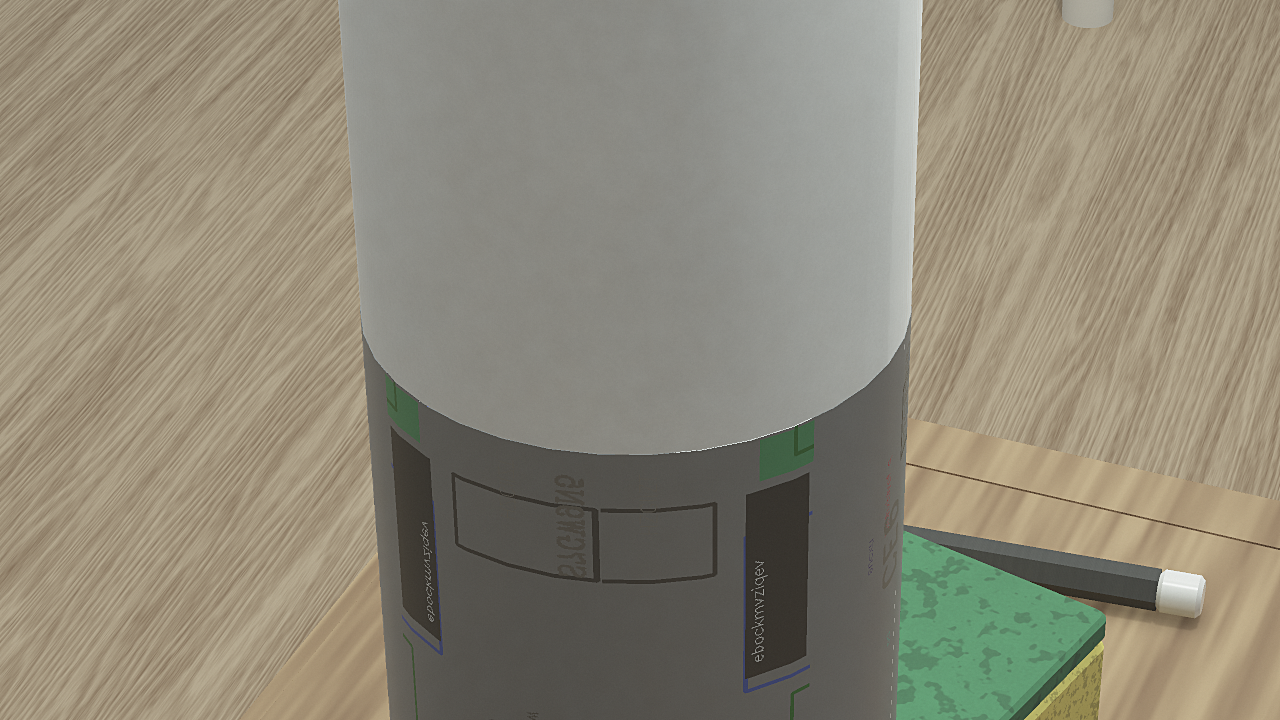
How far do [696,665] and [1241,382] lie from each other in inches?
40.27

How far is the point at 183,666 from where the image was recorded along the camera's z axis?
133.2 centimetres

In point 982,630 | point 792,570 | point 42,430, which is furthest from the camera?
point 42,430

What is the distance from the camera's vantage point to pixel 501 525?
0.498 metres

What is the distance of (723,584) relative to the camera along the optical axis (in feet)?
1.641

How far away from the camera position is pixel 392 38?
46.4 centimetres

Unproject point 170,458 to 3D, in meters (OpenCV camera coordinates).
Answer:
(-0.210, 0.044, 1.456)

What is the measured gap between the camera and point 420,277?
0.483 meters

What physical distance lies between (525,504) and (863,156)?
74 mm

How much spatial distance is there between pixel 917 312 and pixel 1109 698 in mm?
875

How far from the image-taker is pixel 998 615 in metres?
0.645

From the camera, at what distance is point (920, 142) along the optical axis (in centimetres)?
168.3

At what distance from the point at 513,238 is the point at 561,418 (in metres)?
0.031

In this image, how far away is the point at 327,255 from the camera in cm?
159.8

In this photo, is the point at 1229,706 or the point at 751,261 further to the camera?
the point at 1229,706

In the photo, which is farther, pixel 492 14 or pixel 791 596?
pixel 791 596

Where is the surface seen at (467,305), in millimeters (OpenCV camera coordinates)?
(-25, -8, 479)

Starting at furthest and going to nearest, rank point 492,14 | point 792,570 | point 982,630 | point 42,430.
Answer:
1. point 42,430
2. point 982,630
3. point 792,570
4. point 492,14

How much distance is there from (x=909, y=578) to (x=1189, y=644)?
0.245 feet

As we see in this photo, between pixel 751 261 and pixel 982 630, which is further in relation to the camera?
pixel 982 630

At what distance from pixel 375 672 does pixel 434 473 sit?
19.4cm

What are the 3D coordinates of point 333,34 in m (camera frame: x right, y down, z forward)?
(-0.169, -0.179, 1.792)

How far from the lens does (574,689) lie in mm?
511
